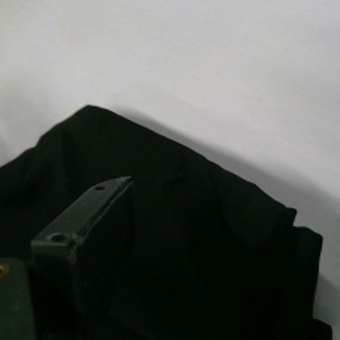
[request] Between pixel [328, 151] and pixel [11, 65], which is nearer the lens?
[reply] Pixel [328, 151].
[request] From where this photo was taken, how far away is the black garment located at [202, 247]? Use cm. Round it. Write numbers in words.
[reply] Eleven centimetres.
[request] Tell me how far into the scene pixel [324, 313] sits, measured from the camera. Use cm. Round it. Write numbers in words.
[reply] Nine centimetres.
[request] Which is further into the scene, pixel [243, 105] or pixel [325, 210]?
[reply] Pixel [243, 105].
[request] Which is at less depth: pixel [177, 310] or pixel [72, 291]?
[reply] Pixel [72, 291].
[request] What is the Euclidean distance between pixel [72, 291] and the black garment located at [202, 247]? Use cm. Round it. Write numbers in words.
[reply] Five centimetres.
